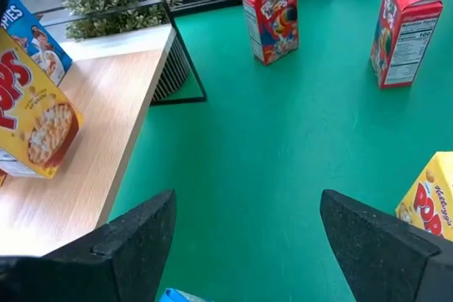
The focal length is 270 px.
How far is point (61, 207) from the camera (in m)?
0.236
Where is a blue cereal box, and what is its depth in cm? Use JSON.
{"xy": [19, 23], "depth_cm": 29.3}
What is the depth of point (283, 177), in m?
0.361
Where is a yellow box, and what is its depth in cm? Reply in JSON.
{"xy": [18, 122], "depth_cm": 21.8}
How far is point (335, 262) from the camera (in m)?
0.292
